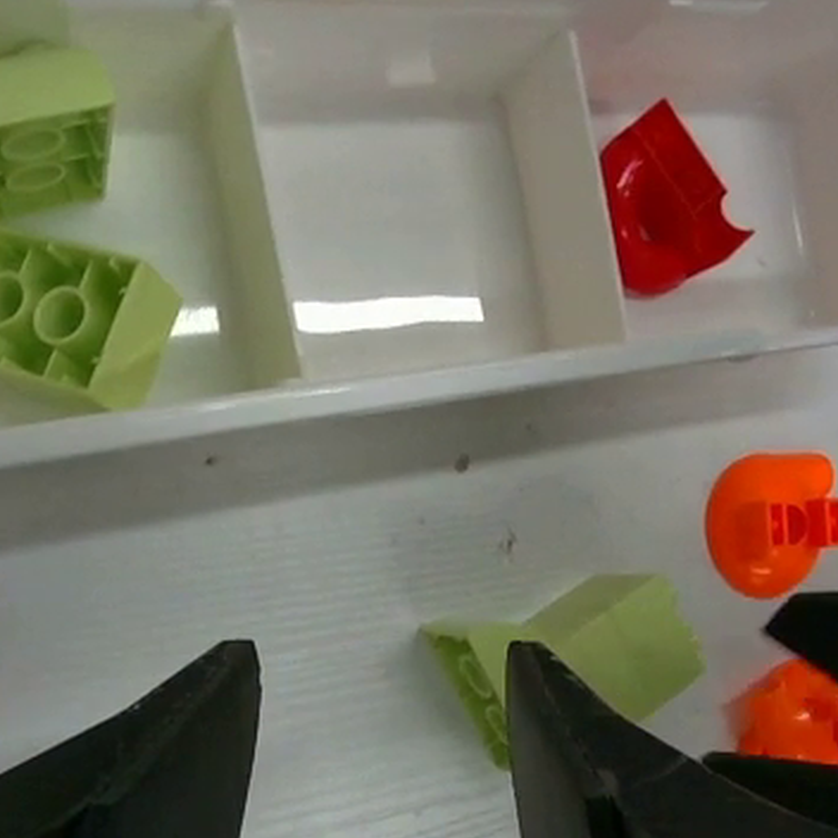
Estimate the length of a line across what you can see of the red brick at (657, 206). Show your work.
Real span ~ 4.6 cm
Edge pixels: (617, 136), (696, 275)
Apparent span = sqrt((696 - 617)**2 + (275 - 136)**2) = 160 px
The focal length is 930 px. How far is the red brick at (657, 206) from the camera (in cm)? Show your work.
Distance = focal length * real span / apparent span = 930 * 4.6 / 160 = 26.7 cm
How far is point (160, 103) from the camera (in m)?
0.22
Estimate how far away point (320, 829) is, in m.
0.25
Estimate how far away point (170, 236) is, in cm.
23.0
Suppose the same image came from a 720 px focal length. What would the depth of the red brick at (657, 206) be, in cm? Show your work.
Distance = focal length * real span / apparent span = 720 * 4.6 / 160 = 20.7 cm
